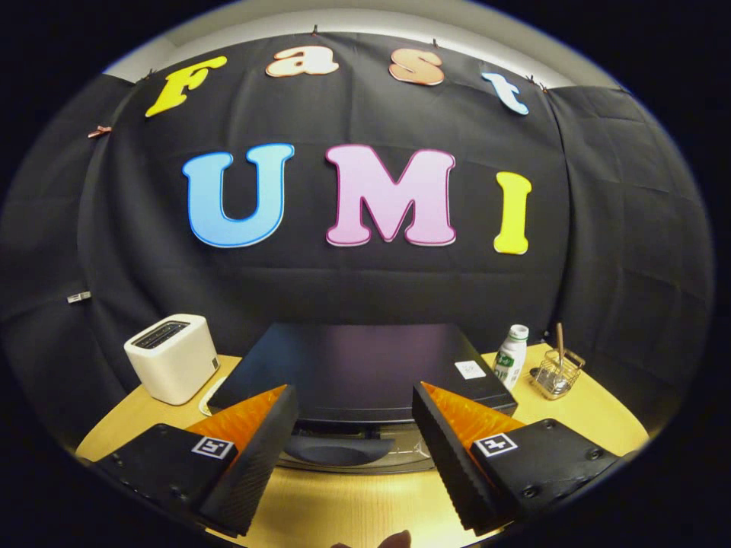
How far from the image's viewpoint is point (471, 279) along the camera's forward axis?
700 mm

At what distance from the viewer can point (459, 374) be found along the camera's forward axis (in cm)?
25.0

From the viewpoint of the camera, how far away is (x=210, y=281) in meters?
0.591

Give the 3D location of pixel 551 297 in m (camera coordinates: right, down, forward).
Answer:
(0.734, 0.095, 0.780)

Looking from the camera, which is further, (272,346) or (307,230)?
(307,230)

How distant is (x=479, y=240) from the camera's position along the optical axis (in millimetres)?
678

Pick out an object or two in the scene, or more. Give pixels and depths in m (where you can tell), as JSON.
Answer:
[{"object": "round wooden table", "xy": [360, 510]}, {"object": "small white bottle", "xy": [512, 356], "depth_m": 0.377}, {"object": "wire basket", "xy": [556, 374]}, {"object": "white two-slot toaster", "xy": [170, 356], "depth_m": 0.329}, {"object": "black toaster oven", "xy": [352, 365], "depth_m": 0.276}]

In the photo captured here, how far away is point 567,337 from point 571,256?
1.259 feet

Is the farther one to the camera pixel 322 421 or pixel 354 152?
pixel 354 152

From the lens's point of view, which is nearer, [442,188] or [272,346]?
[272,346]

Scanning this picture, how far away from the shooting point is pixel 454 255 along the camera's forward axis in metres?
0.676

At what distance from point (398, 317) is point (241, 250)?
0.478m

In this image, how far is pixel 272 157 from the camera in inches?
21.65

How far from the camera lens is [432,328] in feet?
1.267

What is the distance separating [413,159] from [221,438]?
71.2 cm

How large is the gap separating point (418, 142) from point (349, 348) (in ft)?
2.051

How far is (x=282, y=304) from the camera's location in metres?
0.635

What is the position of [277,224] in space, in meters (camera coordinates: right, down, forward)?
(-0.221, -0.146, 0.592)
